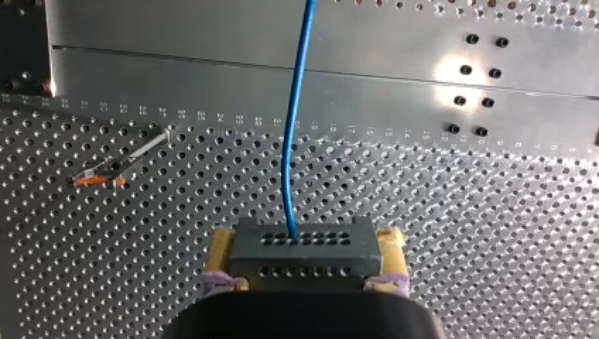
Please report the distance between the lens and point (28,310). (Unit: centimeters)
Point (28,310) sits about 52 cm away.

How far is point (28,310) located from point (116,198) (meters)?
It comes to 0.19 m.

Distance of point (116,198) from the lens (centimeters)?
Depth: 48 cm.

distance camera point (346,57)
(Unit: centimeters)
It's 43 cm away.

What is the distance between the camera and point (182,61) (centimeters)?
Approximately 43 cm.

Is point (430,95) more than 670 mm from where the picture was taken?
no

